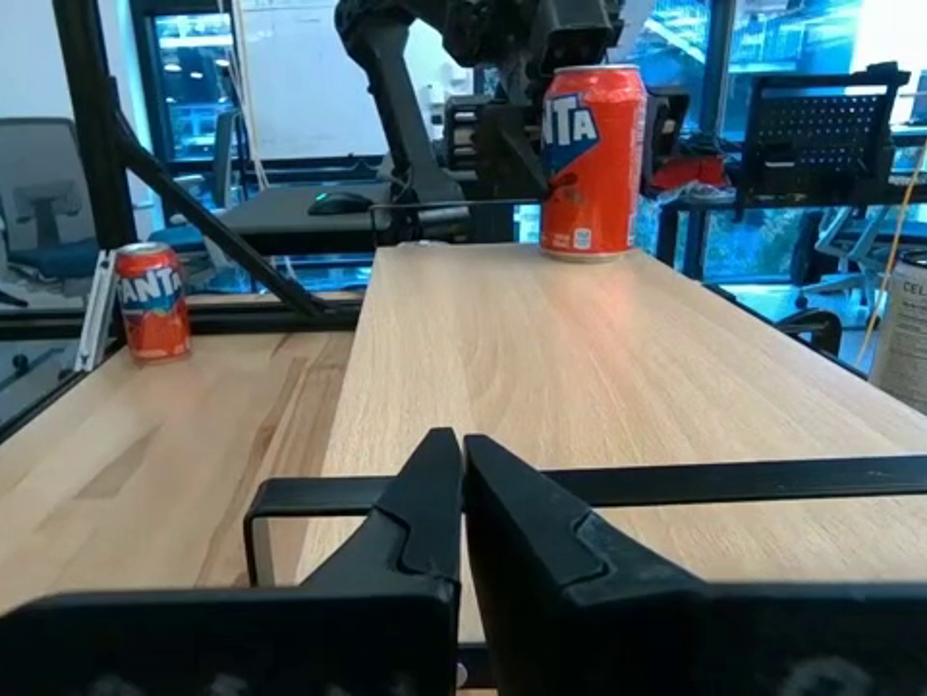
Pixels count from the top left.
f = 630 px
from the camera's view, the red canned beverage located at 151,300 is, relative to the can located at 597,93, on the left.
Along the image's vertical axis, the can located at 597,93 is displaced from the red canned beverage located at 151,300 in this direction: up.
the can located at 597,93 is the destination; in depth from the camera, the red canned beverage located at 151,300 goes closer
